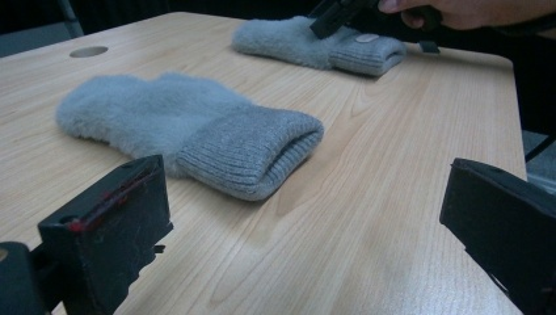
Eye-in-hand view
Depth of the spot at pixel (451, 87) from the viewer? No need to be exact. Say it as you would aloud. Thirty centimetres
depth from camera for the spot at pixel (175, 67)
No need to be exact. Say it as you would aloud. Thirty-five centimetres
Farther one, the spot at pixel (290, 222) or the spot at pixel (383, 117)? The spot at pixel (383, 117)
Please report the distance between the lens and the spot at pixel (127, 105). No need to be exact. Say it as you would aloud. Twenty-two centimetres
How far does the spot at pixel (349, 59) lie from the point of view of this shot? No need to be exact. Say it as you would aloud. Thirty-two centimetres
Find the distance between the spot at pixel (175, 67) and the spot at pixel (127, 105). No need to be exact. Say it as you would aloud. Fifteen centimetres
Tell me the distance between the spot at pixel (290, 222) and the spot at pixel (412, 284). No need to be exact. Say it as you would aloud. Seven centimetres
